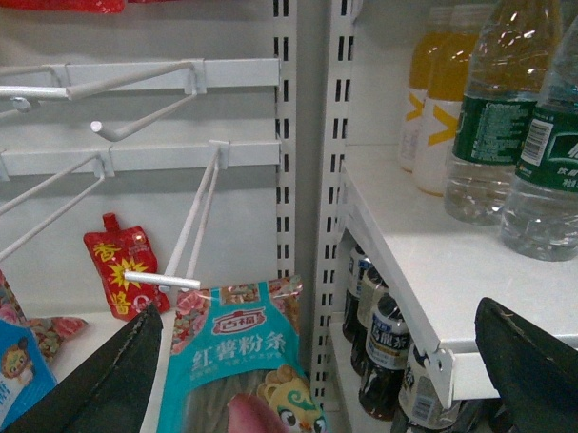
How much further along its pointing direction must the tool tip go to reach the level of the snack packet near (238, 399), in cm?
19.6 cm

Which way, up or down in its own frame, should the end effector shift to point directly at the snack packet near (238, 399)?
down

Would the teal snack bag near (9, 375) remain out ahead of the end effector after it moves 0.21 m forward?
no

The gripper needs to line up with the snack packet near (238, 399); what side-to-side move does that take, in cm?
left 5.7 cm

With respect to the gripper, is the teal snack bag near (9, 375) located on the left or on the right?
left

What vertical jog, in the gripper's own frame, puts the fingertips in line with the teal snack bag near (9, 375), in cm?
down 22.4 cm

